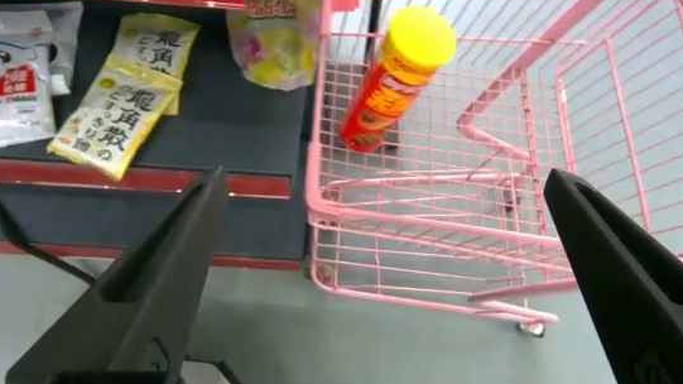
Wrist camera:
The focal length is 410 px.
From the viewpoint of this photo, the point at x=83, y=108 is 0.661 m away.
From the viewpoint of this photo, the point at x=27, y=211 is 1.030 m away.
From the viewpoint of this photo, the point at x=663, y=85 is 1.421 m away.
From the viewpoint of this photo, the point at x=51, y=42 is 0.685 m away.
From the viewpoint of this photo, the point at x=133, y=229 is 1.030 m away.
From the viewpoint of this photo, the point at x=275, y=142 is 0.690 m away.
